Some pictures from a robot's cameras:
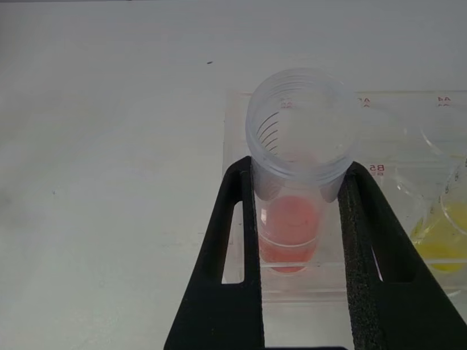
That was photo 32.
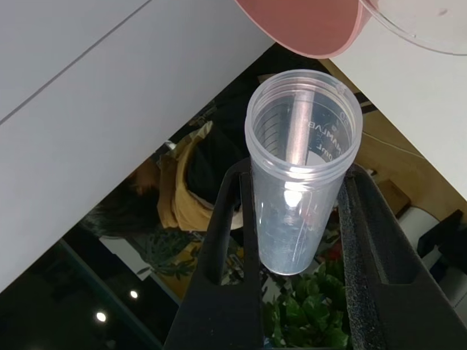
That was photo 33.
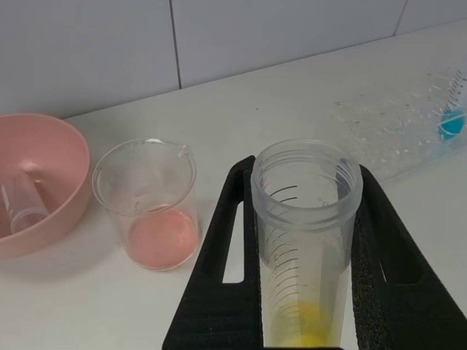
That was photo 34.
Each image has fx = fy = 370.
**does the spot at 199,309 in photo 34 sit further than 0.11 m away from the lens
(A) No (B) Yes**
A

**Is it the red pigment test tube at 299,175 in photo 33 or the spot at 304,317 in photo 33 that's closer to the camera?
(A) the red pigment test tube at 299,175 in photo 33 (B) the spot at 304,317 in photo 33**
A

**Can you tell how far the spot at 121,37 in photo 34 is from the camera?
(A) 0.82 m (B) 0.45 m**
B

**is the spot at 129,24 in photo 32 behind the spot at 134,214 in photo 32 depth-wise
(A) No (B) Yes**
B

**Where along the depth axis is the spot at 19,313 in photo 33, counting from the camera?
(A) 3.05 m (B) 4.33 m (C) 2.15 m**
A

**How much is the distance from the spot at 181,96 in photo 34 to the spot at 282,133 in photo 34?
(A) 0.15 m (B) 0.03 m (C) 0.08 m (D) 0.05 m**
A

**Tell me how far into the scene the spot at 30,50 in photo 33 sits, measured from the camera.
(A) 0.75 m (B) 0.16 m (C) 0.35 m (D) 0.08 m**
C

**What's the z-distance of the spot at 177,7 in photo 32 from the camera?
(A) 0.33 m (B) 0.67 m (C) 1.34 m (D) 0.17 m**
A

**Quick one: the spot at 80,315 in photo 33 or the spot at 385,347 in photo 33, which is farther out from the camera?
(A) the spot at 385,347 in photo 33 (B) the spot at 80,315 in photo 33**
B

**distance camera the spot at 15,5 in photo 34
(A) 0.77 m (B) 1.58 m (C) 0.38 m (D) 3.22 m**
C

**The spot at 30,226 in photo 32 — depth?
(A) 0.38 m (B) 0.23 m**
B

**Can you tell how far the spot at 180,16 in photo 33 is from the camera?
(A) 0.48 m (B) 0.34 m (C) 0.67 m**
A

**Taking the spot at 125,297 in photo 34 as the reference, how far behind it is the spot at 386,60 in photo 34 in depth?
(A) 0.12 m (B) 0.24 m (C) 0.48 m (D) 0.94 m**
B

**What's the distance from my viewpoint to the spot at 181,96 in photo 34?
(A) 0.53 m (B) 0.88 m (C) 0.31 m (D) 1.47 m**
A

